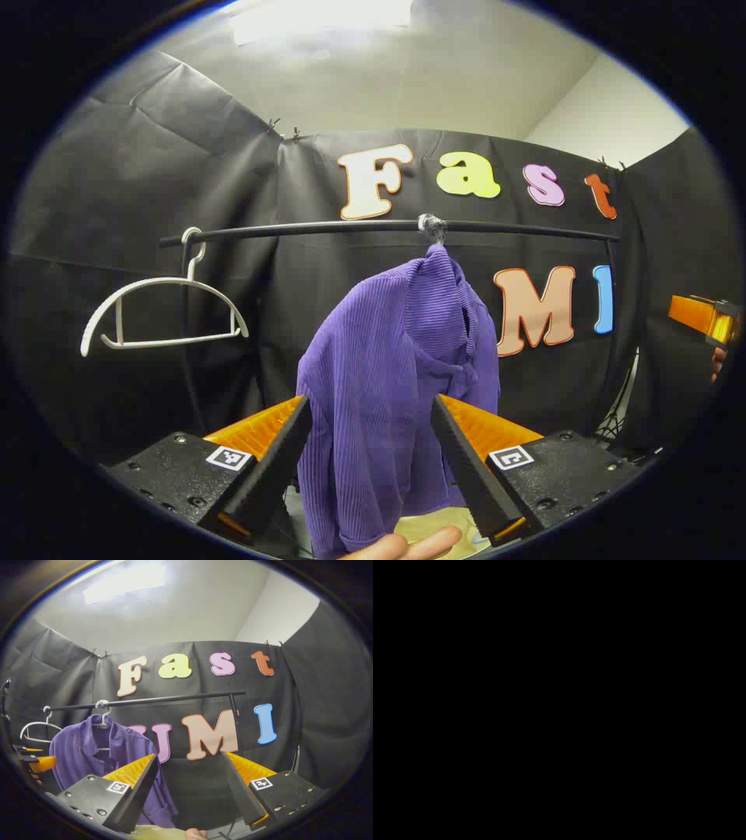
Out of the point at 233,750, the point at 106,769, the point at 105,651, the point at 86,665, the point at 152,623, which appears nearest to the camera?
the point at 106,769

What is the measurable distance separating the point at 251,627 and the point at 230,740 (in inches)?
77.68

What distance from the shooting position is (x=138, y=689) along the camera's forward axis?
0.843 metres

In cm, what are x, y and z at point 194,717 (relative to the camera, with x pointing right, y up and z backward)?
(4.6, -11.3, -70.6)

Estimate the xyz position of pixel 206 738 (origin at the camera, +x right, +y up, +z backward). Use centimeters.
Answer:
(11.8, -25.1, -67.7)

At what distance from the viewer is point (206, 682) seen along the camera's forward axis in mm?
829

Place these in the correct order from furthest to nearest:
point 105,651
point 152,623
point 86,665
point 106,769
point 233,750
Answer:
point 152,623, point 105,651, point 86,665, point 233,750, point 106,769

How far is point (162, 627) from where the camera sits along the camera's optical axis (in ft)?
6.281

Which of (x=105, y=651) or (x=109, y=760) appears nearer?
(x=109, y=760)

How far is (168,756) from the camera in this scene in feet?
2.194

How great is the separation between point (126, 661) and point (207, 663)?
2.326ft

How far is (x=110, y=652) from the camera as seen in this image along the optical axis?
1108 millimetres

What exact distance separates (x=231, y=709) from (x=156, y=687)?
52.4 cm

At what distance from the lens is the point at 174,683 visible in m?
0.838

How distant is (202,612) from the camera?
1601 mm

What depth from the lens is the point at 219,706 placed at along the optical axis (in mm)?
745

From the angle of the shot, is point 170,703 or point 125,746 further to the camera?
point 170,703

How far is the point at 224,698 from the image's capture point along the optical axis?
0.763 meters

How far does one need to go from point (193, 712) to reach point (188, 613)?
1.977 m

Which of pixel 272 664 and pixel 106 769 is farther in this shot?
pixel 272 664

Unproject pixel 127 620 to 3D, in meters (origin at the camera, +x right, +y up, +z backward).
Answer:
(-0.992, 1.522, -1.466)

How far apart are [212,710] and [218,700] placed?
0.090m

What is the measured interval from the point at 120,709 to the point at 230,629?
2.456 meters
